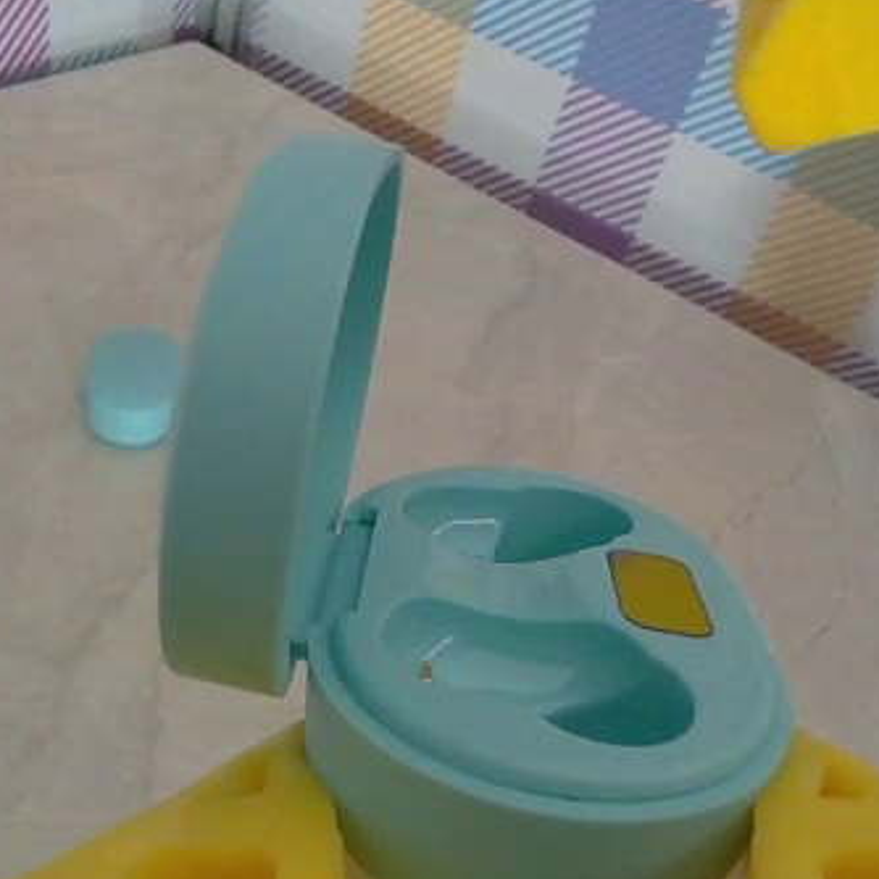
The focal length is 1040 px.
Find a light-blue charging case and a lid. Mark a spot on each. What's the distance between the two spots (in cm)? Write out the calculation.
Light-blue charging case: at (606, 796), depth ≈ 6.8 cm
Lid: at (290, 303), depth ≈ 6.6 cm
Gap in the image plane ≈ 3.8 cm
Depth gap = 6.8 - 6.6 = 0.2 cm
Straight-line distance = sqrt(gap in the image plane^2 + depth gap^2) = sqrt(3.8^2 + 0.2^2) = 3.8 cm
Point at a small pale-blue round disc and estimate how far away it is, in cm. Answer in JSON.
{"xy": [132, 369], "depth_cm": 45.2}
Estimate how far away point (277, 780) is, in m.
0.076
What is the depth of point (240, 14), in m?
0.834
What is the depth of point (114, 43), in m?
0.766
